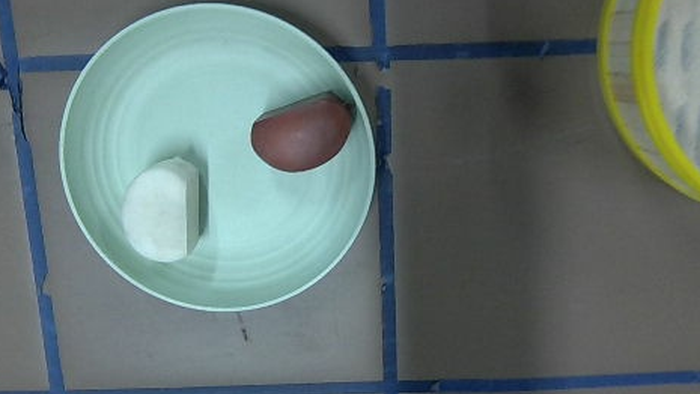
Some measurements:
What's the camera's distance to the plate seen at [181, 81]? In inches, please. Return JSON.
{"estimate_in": 17.7}
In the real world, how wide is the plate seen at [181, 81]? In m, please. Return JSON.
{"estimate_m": 0.197}
